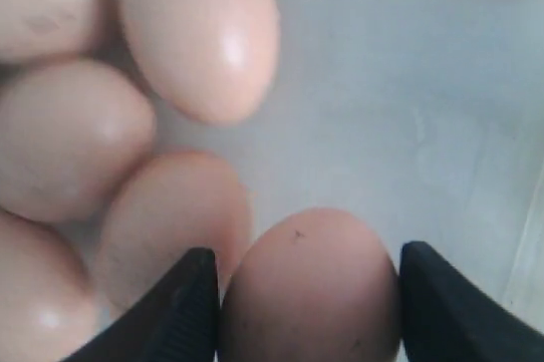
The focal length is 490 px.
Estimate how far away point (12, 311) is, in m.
0.15
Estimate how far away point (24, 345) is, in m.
0.15
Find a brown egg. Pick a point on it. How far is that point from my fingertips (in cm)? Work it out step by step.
Where the fingertips would meet: pixel (307, 284), depth ~ 12.0 cm
Brown egg: pixel (68, 128), depth ~ 13.6 cm
Ahead = object depth - fingertip depth = 13.6 - 12.0 = 1.6 cm
Right of the fingertips ~ -6.5 cm
Down from the fingertips ~ -3.8 cm
Straight-line distance = sqrt(ahead**2 + right**2 + down**2) = sqrt(1.6**2 + (-6.5)**2 + (-3.8)**2) = 7.7 cm
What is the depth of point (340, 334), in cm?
9.5
